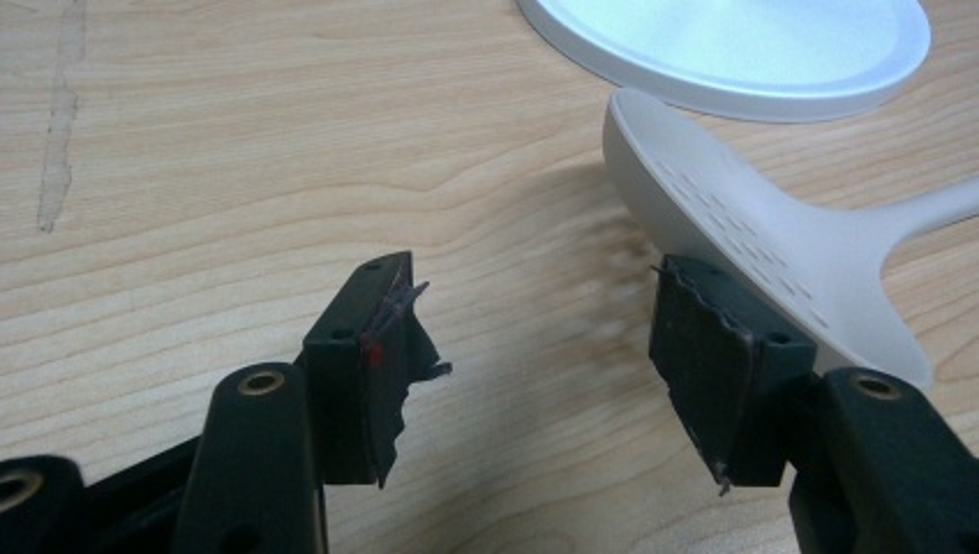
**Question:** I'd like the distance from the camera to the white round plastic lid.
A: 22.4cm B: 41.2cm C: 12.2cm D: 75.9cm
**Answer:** A: 22.4cm

